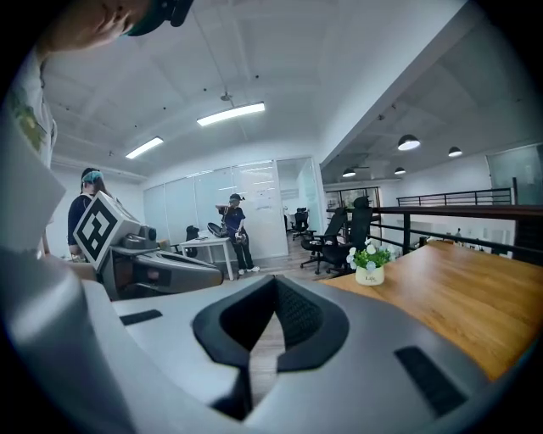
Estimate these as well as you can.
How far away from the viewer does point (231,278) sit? about 2.03 m
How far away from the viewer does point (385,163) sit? about 4.24 m
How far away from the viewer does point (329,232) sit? about 2.24 m
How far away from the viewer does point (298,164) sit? about 3.35 m
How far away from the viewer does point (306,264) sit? about 2.37 m
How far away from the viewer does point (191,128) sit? about 2.67 m
